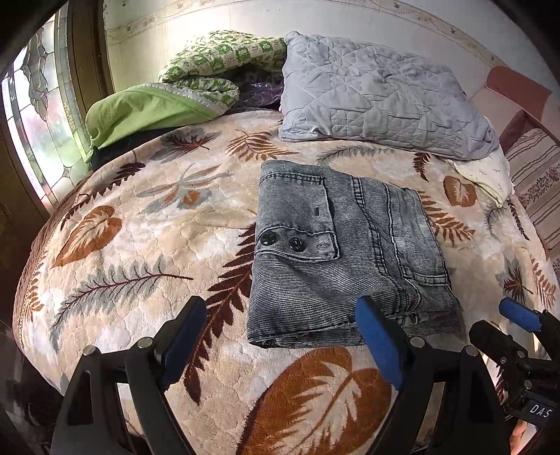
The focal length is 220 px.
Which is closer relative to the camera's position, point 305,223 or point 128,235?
point 305,223

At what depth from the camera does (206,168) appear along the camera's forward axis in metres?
0.36

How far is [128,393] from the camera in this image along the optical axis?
126 millimetres

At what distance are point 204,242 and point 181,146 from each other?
1.075ft

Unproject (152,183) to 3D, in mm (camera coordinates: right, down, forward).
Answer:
(-235, -106, 339)

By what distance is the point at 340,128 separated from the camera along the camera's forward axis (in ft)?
1.41

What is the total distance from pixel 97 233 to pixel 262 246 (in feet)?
0.93

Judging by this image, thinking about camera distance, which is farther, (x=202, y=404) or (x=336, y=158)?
(x=336, y=158)

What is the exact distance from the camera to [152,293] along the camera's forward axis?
195 millimetres

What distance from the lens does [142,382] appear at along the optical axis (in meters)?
0.05

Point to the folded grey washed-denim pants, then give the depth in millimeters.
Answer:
[345,259], 170 millimeters

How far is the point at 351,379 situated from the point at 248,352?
0.09 meters

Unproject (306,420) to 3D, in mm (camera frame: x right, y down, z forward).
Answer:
(23, 148, 129)

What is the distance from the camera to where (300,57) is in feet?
1.35

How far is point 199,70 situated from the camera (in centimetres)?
40.1

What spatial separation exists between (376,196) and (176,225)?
0.25 metres

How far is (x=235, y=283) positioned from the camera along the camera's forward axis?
0.21m

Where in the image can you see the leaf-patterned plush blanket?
(147, 242)

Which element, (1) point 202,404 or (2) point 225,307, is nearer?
(1) point 202,404
